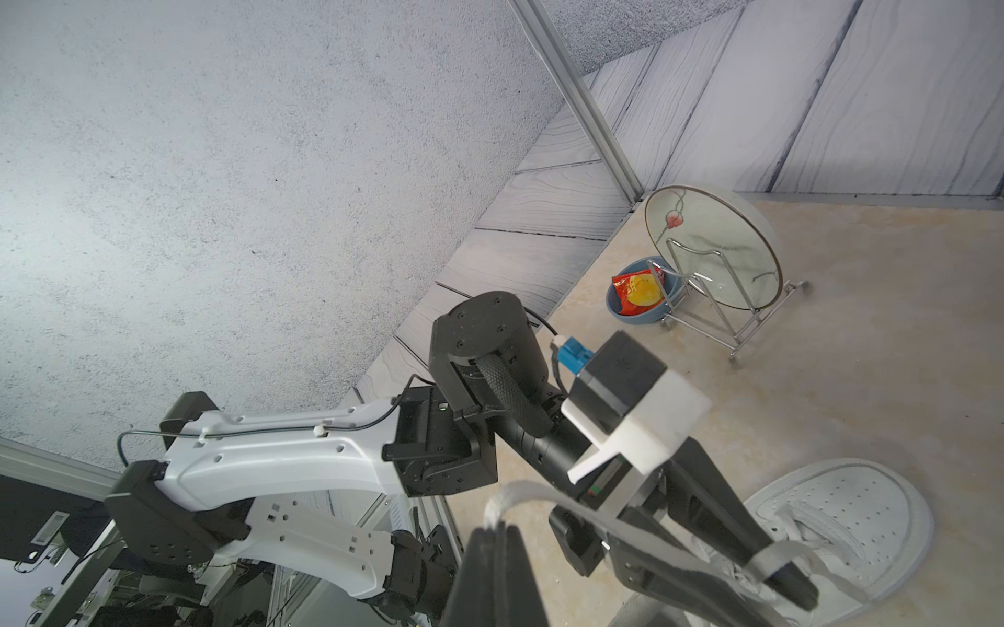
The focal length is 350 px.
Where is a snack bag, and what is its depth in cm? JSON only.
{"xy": [636, 286], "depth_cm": 56.2}
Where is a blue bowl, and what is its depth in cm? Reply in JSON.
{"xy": [671, 281], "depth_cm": 52.8}
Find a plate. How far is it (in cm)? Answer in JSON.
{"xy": [706, 216], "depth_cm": 38.2}
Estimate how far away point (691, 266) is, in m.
0.46
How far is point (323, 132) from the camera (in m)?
0.55
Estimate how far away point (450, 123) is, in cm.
62.2
